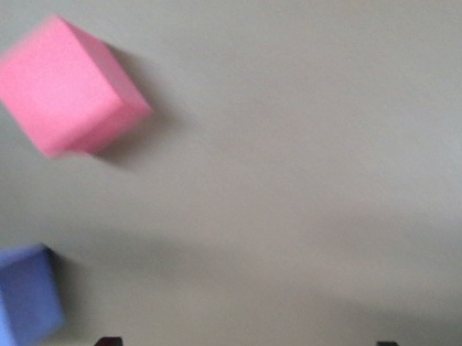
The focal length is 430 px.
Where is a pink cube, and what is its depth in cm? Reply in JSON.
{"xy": [71, 97], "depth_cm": 25.3}
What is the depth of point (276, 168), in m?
0.316
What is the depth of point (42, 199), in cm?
32.2
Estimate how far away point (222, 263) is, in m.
0.325
